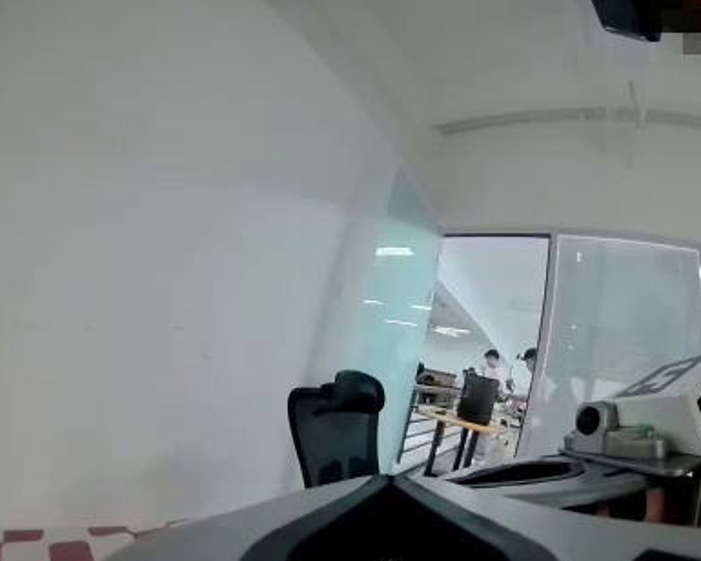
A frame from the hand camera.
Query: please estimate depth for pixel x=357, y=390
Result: Around 1.0 metres.
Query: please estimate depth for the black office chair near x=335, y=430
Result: Around 0.9 metres.
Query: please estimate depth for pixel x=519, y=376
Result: Around 2.1 metres.
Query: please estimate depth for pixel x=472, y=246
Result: Around 2.2 metres.
